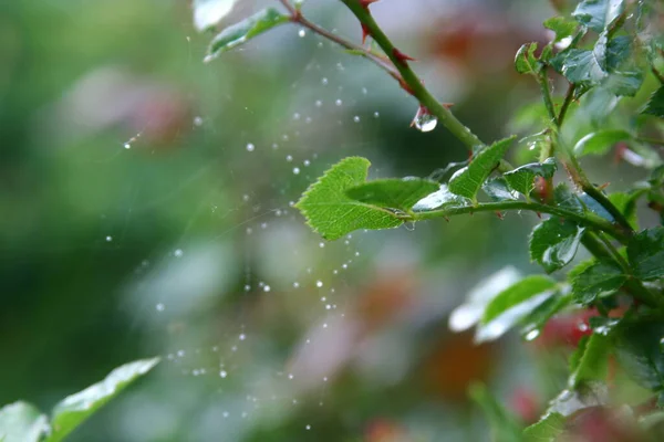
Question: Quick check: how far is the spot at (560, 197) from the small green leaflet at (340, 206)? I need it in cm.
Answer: 6.5

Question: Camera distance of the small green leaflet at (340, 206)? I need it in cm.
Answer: 27.9

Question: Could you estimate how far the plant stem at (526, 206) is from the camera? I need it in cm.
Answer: 28.3

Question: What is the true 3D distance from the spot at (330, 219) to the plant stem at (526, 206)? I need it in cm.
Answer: 5.0

